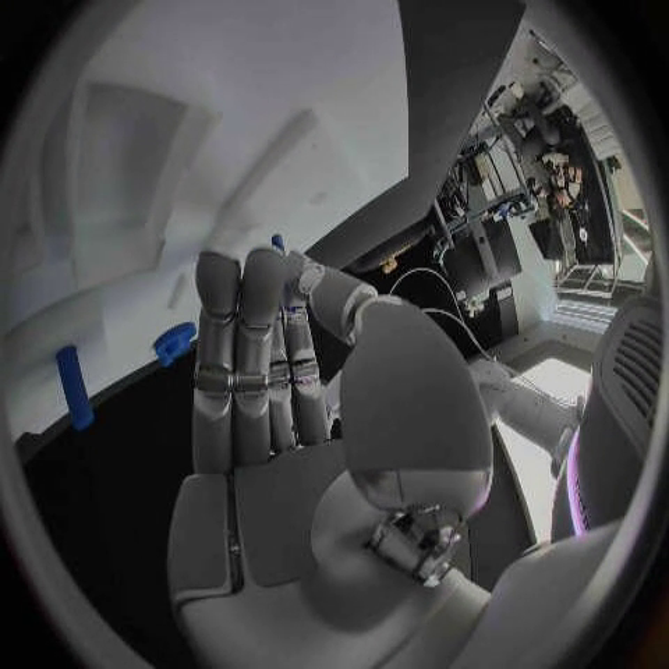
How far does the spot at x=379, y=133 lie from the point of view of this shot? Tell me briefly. Measured from the camera, the spot at x=379, y=133 is 9.4 cm away.
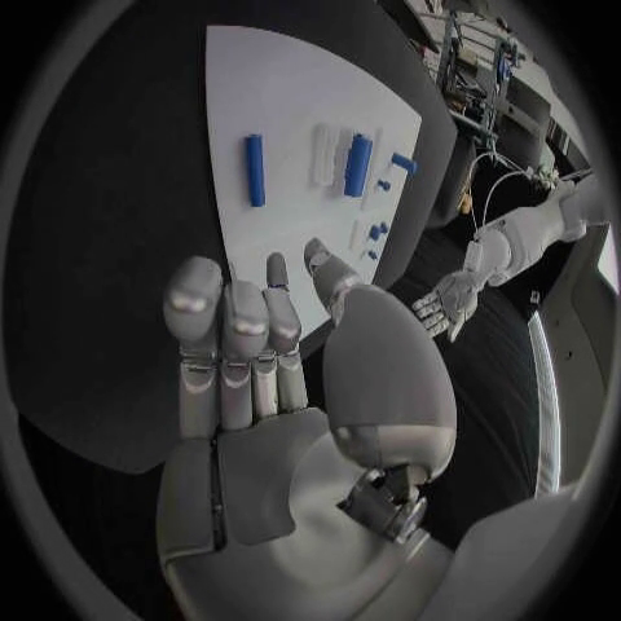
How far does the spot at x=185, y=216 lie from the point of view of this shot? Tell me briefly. Measured from the camera, the spot at x=185, y=216 is 12.1 cm away.
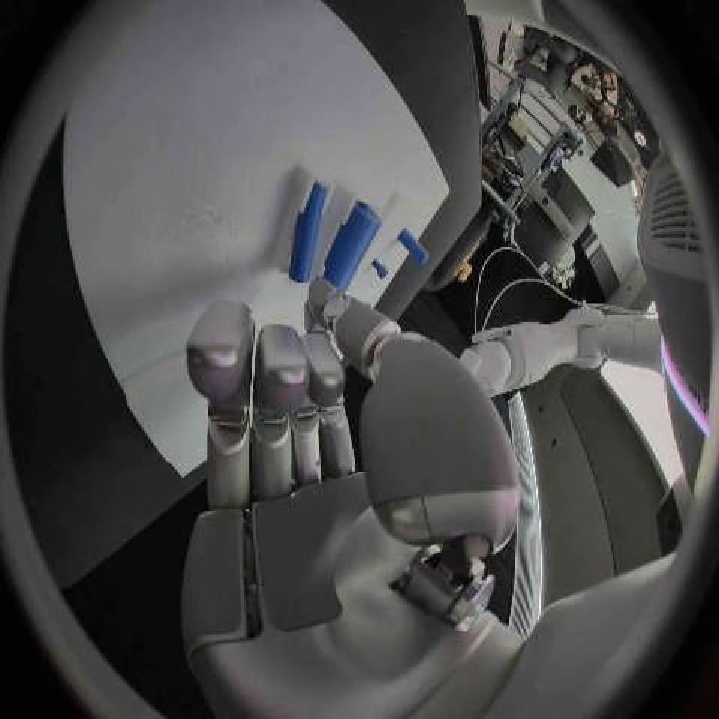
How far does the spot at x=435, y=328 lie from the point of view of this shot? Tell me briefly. Measured from the camera, the spot at x=435, y=328 is 221.4 cm away.
